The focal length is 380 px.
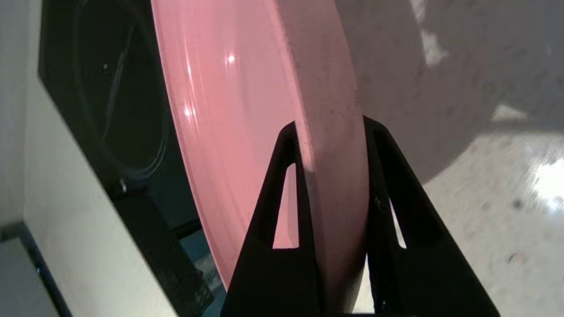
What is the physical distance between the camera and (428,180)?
0.193 metres

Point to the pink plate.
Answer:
(240, 67)

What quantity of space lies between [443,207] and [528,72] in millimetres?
76

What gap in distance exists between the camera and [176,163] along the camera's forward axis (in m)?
0.381

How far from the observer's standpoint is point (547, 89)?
0.147 meters

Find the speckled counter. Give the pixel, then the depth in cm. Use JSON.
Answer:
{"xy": [540, 227], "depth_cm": 16.6}

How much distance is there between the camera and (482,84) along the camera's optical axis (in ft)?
0.532

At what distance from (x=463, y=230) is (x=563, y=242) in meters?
0.043

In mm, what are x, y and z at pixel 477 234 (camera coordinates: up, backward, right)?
(-38, -185, 97)

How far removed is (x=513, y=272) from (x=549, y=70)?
3.75 inches

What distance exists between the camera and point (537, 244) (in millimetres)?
167

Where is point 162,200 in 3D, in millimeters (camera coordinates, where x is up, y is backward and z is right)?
(-46, -427, -132)

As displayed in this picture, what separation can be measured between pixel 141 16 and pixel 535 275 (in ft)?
1.117

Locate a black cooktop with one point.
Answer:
[99, 80]

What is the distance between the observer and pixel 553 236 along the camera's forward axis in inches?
6.41

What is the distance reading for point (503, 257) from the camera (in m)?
0.179

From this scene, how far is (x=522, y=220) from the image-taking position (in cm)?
17.0
